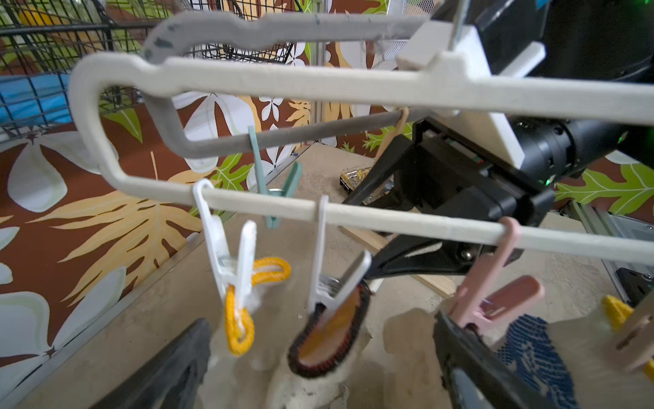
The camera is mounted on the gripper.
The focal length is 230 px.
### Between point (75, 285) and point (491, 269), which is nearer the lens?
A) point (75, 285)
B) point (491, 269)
B) point (491, 269)

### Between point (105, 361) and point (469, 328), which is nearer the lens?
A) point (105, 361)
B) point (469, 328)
B) point (469, 328)

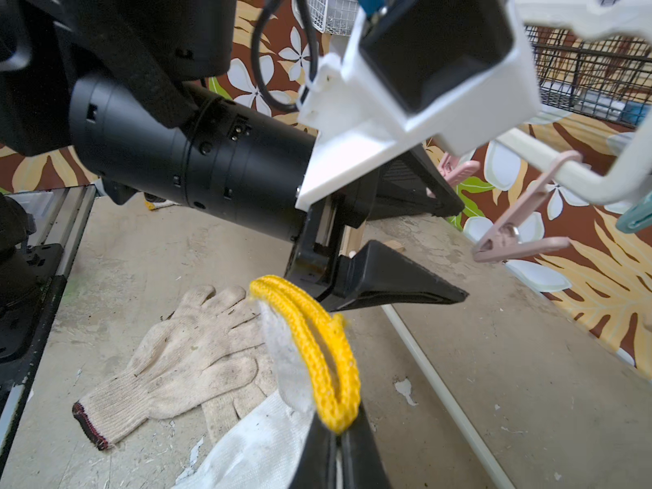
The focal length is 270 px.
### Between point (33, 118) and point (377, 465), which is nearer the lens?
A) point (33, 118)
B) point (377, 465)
B) point (377, 465)

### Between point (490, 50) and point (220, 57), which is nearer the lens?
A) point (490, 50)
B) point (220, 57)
A) point (490, 50)

